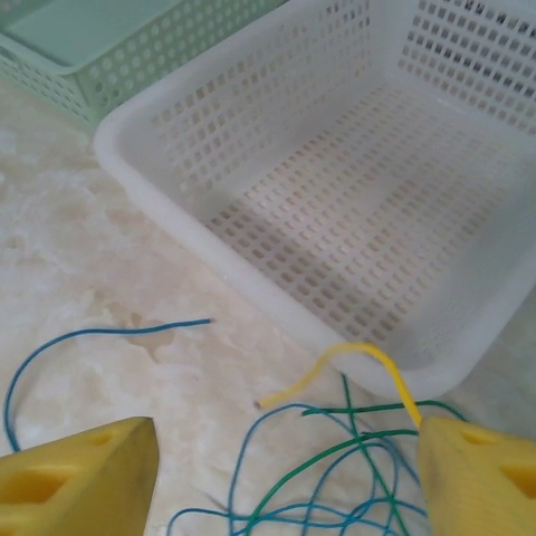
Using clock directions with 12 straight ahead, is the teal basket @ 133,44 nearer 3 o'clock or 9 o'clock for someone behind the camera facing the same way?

9 o'clock

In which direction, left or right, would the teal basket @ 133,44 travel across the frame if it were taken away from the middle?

Left

